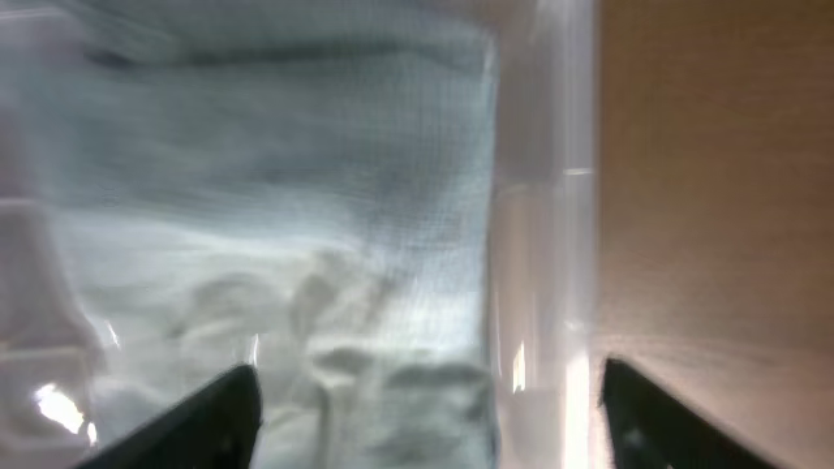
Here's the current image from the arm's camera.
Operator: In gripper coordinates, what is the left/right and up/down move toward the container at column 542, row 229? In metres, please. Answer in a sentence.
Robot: The sideways and vertical offset from the gripper's axis to the container at column 542, row 229 is 0.080 m right and 0.037 m down.
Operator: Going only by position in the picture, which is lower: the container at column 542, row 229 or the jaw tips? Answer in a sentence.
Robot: In the picture, the jaw tips appear lower than the container at column 542, row 229.
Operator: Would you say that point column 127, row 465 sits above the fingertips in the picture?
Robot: No.
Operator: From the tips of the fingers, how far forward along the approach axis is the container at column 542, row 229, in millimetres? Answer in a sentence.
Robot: Depth-wise, along the approach, the container at column 542, row 229 lies in front of the fingers by 169 mm.
